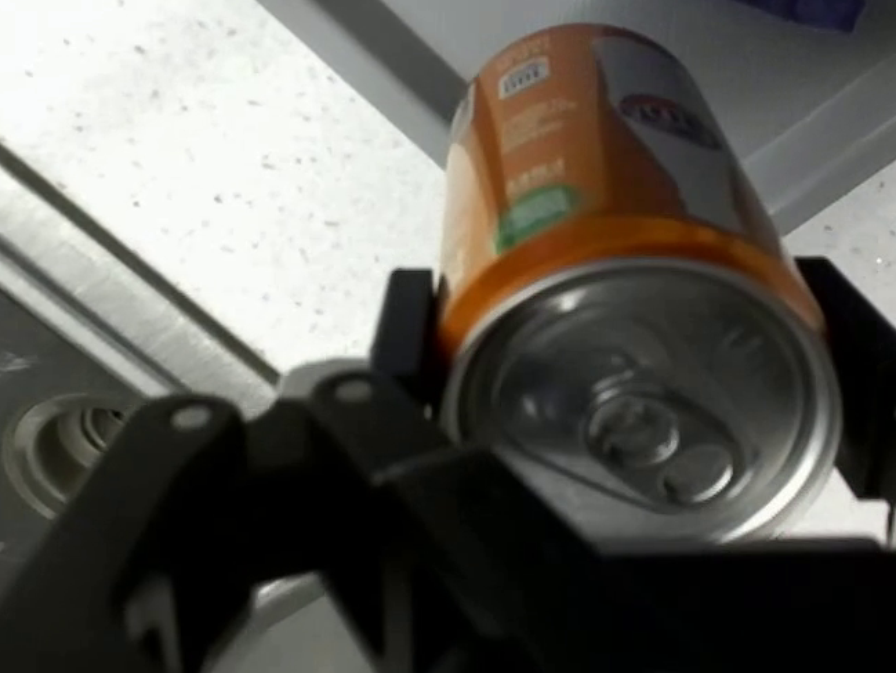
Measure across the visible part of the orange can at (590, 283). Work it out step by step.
Actual size ~ 5.0 cm
Edges: (441, 283), (804, 283)
Size in pixels = 804 - 441 = 363 px
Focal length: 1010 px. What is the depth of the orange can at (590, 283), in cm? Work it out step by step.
Distance = focal length * actual size / size in pixels = 1010 * 5.0 / 363 = 13.9 cm
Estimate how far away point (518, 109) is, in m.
0.176
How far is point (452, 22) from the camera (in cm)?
29.1
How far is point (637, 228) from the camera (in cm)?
13.5
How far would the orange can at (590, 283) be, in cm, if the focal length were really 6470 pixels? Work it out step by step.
Distance = focal length * actual size / size in pixels = 6470 * 5.0 / 363 = 89.1 cm
